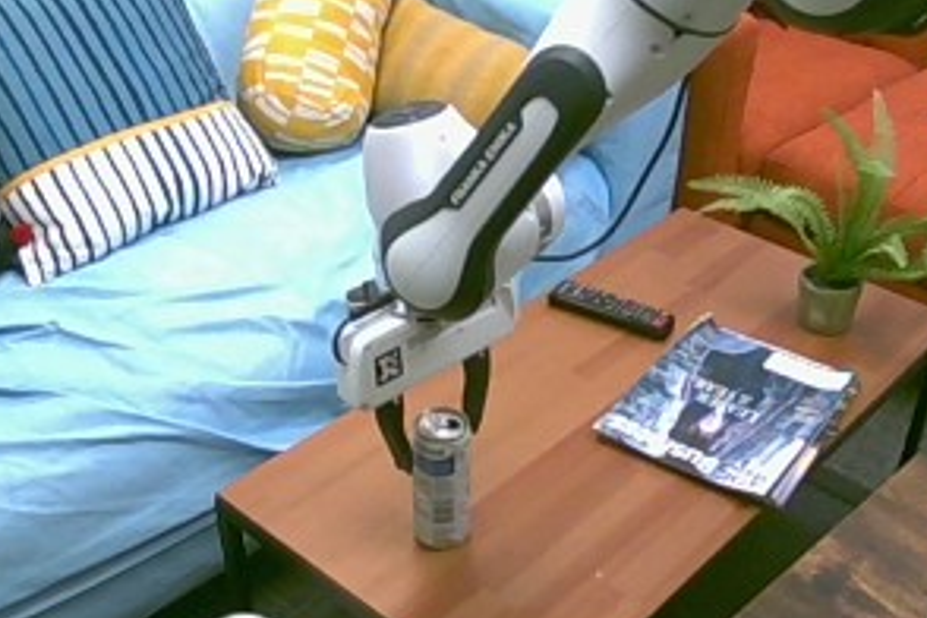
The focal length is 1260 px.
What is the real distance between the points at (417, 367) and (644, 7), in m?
0.429
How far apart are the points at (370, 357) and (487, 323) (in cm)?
14.1
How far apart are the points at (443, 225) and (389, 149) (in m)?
0.129
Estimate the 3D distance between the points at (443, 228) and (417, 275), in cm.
4.4
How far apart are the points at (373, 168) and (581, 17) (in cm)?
26.1
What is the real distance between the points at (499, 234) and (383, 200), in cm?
16.9
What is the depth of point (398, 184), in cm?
104.3
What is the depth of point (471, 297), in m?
0.960
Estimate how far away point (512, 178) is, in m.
0.897
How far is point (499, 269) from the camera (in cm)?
96.9
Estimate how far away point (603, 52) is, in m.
0.850
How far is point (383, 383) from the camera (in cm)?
112.3
